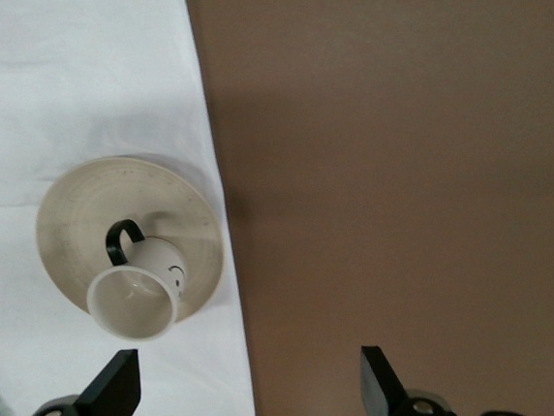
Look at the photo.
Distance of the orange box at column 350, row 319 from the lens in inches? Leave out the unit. Not in view.
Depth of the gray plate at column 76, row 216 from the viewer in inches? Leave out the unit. 17.9
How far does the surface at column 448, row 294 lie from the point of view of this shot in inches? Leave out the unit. 19.5
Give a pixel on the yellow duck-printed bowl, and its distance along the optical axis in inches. No yellow duck-printed bowl in this image.
